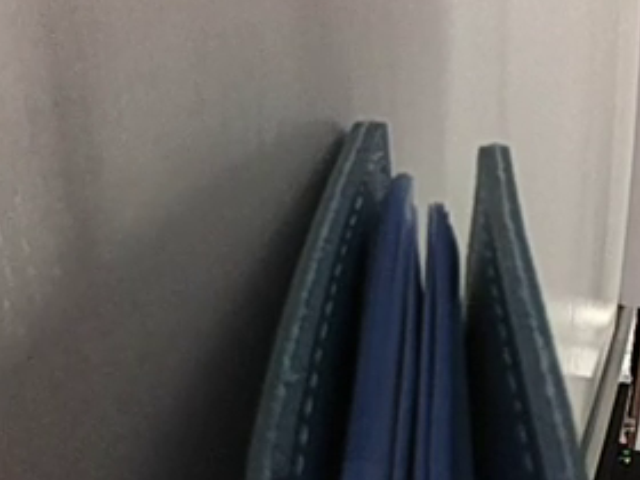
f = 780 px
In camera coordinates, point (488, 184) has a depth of 8.1 centimeters.
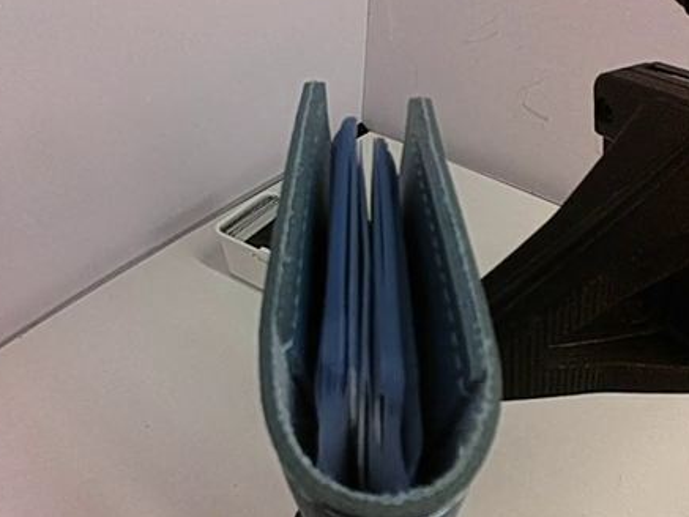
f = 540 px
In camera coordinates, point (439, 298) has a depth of 6.6 centimeters.
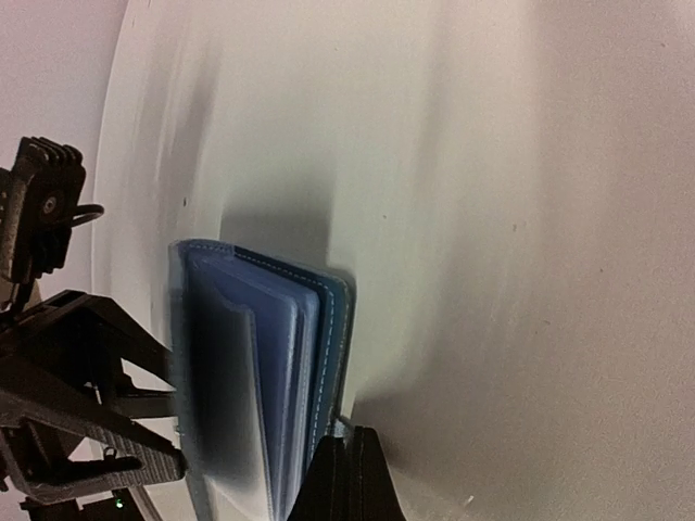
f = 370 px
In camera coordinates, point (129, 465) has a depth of 11.4 centimeters.
